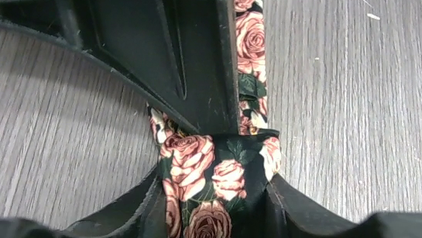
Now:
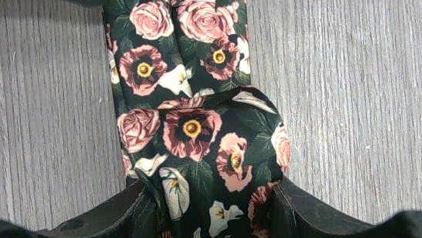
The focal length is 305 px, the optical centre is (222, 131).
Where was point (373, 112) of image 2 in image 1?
[390, 176]
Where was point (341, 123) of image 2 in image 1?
[360, 181]
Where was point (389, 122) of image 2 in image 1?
[405, 188]
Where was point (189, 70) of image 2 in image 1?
hidden
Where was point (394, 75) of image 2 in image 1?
[409, 146]
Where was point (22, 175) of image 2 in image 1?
[34, 170]
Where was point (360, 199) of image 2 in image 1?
out of view
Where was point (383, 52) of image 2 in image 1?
[400, 124]
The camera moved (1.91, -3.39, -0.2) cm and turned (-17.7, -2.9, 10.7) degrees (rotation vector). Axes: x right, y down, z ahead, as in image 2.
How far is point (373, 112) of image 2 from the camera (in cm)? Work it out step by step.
Match in image 1: (390, 176)
Lens distortion: small
With the camera's turn undone = (390, 176) rotated by (17.7, 2.9, -10.7) degrees = (411, 46)
Parallax in y = 46 − 112 = -66 px
Pixels from centre = 46 − 131 = -85 px
Depth = (focal length × move down − pixels from centre × move ahead) ÷ parallax = (305 × (-3.39) − (-85) × (-0.2)) ÷ (-66) = (-1033.95 − 17) ÷ (-66) = -1050.95 ÷ (-66) = 15.9 cm
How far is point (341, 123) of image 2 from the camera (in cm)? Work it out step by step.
Match in image 1: (360, 181)
Lens distortion: small
With the camera's turn undone = (360, 181) rotated by (17.7, 2.9, -10.7) degrees = (379, 57)
Parallax in y = 57 − 123 = -66 px
Pixels from centre = 57 − 131 = -74 px
Depth = (focal length × move down − pixels from centre × move ahead) ÷ parallax = (305 × (-3.39) − (-74) × (-0.2)) ÷ (-66) = (-1033.95 − 14.8) ÷ (-66) = -1048.75 ÷ (-66) = 15.9 cm
